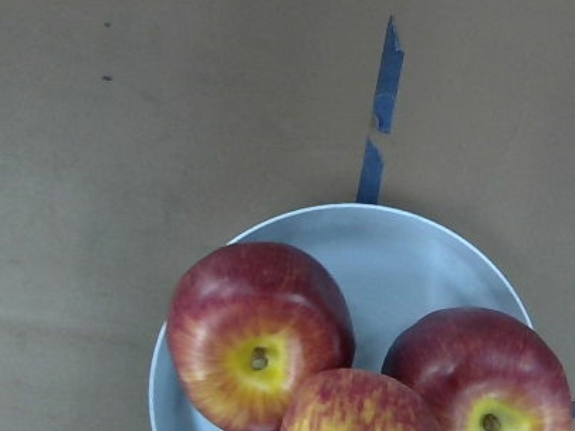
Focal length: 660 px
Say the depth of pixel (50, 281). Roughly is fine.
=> ~32 cm
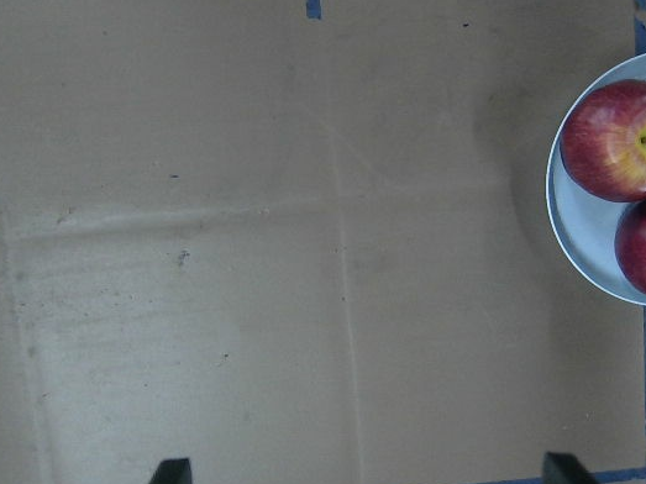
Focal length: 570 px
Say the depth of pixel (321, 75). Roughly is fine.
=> ~42 cm
